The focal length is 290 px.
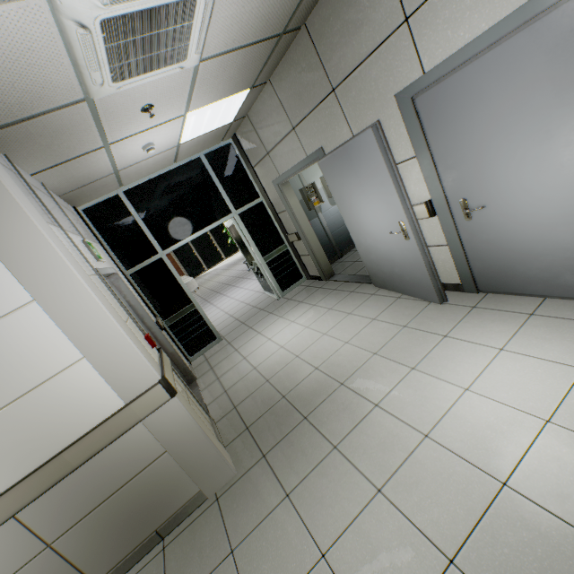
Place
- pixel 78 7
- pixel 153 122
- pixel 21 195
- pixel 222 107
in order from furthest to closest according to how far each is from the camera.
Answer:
1. pixel 222 107
2. pixel 153 122
3. pixel 21 195
4. pixel 78 7

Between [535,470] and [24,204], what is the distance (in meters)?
3.48

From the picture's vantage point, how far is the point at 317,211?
20.9 ft

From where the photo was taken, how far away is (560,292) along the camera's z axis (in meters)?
2.47

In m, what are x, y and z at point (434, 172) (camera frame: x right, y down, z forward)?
(1.42, -1.10, 2.75)

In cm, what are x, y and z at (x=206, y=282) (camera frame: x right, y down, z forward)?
(-387, -19, 1385)

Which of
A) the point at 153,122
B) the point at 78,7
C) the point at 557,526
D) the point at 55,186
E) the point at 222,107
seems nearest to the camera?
the point at 557,526

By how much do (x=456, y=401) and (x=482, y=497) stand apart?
2.21 ft

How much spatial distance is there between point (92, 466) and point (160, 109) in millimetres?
3388

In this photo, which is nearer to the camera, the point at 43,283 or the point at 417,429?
the point at 43,283

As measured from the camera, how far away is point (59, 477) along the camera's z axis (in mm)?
2006

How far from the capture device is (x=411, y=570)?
147 cm

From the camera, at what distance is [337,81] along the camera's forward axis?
306 cm

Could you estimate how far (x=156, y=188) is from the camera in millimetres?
5156

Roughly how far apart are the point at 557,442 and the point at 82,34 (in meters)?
3.60

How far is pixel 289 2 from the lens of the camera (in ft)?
8.23

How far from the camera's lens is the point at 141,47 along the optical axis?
78.4 inches

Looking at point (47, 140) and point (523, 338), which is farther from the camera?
point (47, 140)

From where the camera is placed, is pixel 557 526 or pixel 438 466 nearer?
pixel 557 526

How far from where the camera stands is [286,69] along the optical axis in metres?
3.54

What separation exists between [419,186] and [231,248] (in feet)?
55.8

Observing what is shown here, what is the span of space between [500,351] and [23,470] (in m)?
3.65

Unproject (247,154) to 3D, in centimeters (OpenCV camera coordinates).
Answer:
(-77, -257, 557)
